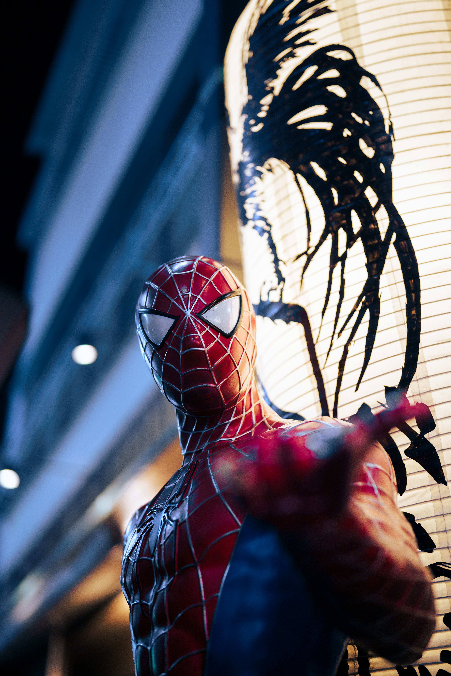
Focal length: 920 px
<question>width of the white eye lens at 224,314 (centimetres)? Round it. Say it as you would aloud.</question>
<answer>Six centimetres.</answer>
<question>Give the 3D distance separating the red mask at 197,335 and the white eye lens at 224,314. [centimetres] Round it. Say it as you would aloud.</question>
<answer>Six centimetres.</answer>
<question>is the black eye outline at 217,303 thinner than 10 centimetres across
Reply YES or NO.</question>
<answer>YES.</answer>
